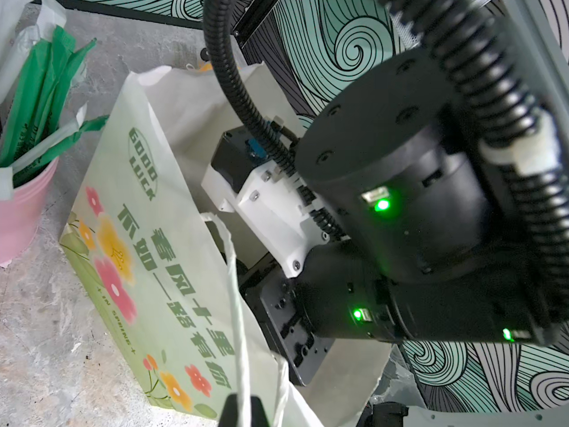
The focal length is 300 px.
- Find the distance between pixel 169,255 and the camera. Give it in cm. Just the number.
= 17.8
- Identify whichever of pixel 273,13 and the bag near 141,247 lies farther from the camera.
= pixel 273,13
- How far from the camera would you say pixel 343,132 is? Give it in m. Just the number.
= 0.111
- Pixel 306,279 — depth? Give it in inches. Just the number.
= 7.2
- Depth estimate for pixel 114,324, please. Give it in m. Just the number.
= 0.291
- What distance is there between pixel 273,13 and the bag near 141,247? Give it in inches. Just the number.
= 27.4
